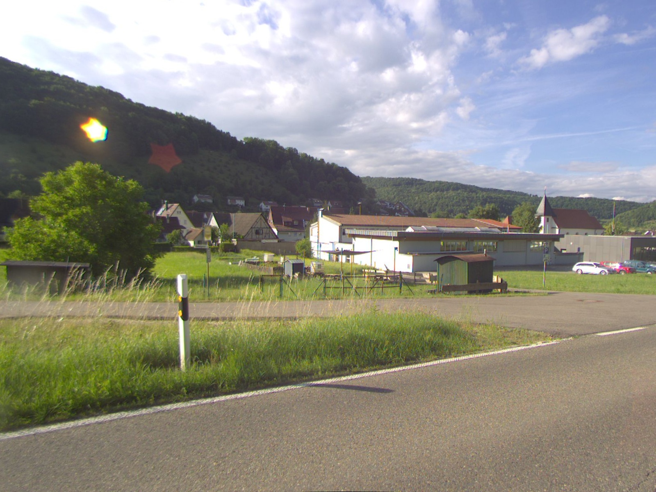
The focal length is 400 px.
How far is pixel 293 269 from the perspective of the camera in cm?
3585

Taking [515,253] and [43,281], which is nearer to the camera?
[43,281]

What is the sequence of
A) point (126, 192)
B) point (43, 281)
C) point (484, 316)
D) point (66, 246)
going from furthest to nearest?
1. point (126, 192)
2. point (66, 246)
3. point (43, 281)
4. point (484, 316)

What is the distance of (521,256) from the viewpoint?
6155 cm

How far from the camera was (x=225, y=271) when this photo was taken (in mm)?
34881

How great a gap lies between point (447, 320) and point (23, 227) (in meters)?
32.9

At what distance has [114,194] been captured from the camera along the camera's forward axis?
30.5 m

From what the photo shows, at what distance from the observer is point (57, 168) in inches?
1247

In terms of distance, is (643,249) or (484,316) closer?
(484,316)

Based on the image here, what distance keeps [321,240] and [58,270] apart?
54.6 meters

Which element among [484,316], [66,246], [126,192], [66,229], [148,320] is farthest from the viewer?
[126,192]

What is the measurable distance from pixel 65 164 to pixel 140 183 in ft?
17.0

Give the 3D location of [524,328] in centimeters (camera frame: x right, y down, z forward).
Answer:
(396, 160, 791)

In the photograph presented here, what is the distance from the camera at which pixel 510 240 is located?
2375 inches

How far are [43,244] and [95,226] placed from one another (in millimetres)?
3370

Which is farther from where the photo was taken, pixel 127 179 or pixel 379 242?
pixel 379 242

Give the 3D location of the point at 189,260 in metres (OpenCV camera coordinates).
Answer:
(-16.17, 1.68, 48.35)

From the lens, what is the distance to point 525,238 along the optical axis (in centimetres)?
6157

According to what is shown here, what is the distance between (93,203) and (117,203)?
2507 millimetres

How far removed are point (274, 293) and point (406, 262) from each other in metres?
33.4

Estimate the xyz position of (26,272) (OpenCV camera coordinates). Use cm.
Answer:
(-1437, 121, 2020)

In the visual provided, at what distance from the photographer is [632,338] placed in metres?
6.51

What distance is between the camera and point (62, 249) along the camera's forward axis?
2794cm
